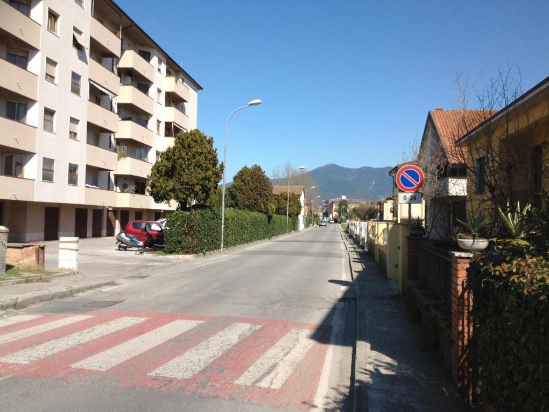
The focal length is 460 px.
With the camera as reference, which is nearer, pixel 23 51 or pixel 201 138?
pixel 201 138

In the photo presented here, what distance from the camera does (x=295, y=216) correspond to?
69188 millimetres

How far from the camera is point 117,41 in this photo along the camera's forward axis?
3506 cm

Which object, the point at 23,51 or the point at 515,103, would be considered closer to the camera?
the point at 515,103

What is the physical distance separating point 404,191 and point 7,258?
11087 millimetres

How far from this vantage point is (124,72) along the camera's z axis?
38438 millimetres

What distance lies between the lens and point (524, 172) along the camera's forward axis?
26.7 ft

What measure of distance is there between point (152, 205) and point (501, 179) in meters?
36.5

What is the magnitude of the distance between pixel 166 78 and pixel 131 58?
6736 millimetres

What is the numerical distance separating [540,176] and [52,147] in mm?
26979

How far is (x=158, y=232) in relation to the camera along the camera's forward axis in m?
24.9

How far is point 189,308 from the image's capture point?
934cm

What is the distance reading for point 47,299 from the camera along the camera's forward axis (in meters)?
9.93

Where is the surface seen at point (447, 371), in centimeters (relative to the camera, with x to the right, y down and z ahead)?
(201, 193, 532)

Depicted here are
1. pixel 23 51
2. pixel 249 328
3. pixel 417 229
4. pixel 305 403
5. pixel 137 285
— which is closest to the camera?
pixel 305 403

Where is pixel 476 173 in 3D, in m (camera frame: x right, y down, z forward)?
(3.66, -0.60, 8.31)

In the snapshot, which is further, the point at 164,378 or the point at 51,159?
the point at 51,159

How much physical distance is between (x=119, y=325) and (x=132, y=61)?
33.4m

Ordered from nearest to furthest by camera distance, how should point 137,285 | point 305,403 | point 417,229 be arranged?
point 305,403 → point 417,229 → point 137,285

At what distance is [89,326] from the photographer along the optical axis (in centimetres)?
760

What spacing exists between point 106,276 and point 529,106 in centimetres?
1230

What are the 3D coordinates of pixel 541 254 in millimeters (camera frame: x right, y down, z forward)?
(2092, 380, 3588)

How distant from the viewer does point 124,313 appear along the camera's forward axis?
876 cm
